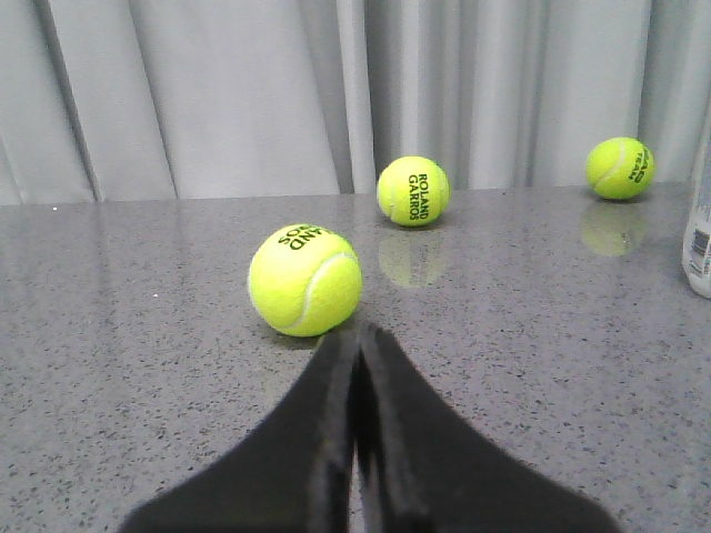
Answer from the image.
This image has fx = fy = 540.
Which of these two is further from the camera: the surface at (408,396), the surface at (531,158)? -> Probably the surface at (531,158).
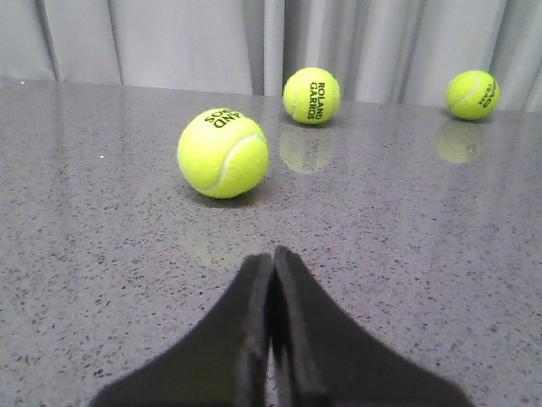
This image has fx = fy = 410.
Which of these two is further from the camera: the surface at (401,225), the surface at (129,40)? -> Probably the surface at (129,40).
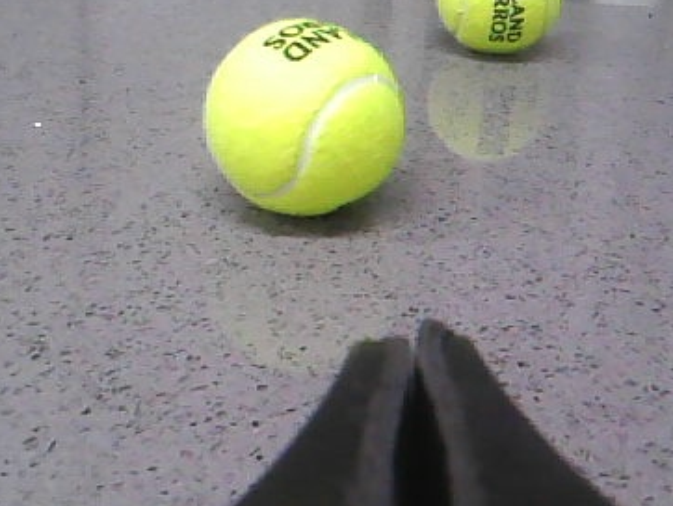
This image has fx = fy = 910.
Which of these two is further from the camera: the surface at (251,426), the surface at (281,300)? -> Probably the surface at (281,300).
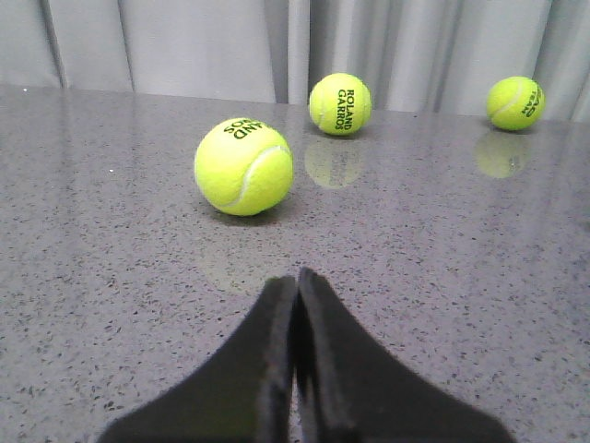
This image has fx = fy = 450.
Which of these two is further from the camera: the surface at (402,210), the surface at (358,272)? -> Probably the surface at (402,210).
